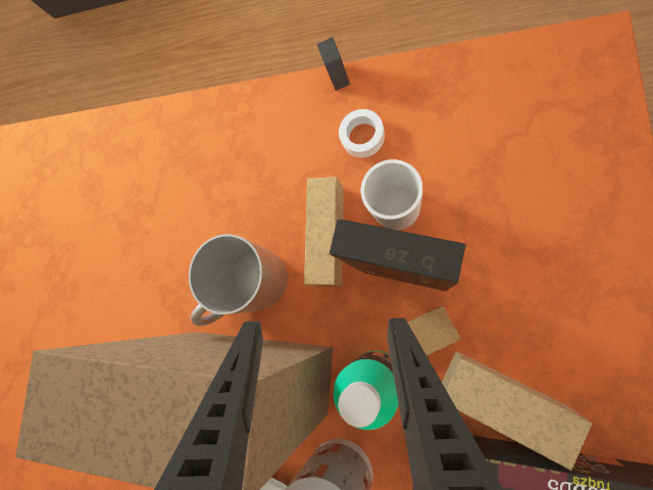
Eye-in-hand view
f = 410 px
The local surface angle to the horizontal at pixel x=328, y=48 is 0 deg.
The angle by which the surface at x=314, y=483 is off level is 88 deg.
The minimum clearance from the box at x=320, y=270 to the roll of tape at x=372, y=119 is 4 cm.
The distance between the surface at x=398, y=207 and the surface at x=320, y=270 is 11 cm.
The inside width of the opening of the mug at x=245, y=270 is 7 cm.
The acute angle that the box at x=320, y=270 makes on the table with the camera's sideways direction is 89 deg.
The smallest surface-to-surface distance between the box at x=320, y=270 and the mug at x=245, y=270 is 3 cm.
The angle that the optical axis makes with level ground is 74 deg.
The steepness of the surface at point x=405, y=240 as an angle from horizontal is 0 deg.
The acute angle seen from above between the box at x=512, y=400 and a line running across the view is 26 deg.
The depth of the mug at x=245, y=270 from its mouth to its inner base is 8 cm.
